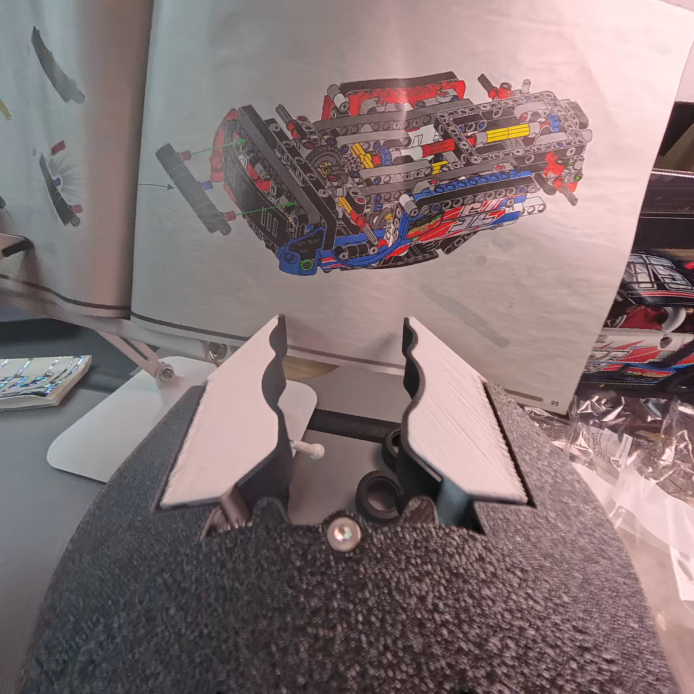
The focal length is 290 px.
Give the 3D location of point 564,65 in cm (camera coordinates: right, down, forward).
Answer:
(9.3, -12.0, 12.4)

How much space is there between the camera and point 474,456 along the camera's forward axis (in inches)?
2.74

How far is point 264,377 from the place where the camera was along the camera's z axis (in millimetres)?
94

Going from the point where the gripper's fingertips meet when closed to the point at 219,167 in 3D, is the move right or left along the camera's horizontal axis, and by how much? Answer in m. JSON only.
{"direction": "left", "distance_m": 0.061}

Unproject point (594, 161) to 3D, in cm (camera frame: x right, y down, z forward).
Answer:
(11.1, -8.3, 13.0)

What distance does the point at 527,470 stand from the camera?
67mm

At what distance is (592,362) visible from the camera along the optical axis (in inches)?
11.76

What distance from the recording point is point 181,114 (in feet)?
0.448

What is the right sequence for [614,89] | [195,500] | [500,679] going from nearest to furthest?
[500,679]
[195,500]
[614,89]

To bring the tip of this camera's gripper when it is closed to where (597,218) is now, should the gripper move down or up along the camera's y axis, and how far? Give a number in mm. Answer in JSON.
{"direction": "up", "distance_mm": 44}

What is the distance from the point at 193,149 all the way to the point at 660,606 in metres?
0.397

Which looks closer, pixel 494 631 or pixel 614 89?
pixel 494 631

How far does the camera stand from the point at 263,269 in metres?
0.148

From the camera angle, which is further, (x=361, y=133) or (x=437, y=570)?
(x=361, y=133)

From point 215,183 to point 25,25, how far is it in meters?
0.117

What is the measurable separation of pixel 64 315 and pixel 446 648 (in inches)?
9.15

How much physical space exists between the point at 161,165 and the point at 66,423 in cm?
30.7

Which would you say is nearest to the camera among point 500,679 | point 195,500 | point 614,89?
point 500,679

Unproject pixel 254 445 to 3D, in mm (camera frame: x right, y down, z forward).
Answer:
(-23, 24, 72)

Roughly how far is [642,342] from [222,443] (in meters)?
0.368

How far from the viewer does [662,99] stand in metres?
0.126

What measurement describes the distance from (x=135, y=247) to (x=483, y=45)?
191 mm

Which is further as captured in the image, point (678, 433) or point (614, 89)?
point (678, 433)

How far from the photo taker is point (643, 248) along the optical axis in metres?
0.235

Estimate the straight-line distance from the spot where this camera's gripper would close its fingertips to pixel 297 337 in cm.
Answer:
2.8

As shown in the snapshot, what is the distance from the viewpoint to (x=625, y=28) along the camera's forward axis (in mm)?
122

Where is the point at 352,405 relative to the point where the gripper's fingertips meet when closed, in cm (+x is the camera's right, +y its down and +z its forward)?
(0.7, 8.5, 20.3)
